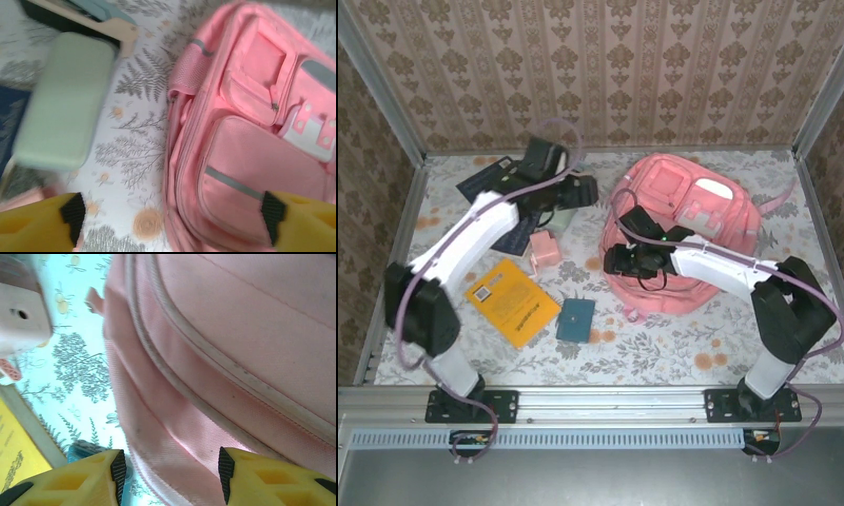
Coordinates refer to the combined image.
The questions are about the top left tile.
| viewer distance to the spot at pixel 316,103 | 341mm. |
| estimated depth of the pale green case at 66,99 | 232mm. |
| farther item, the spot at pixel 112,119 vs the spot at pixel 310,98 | The spot at pixel 310,98. |
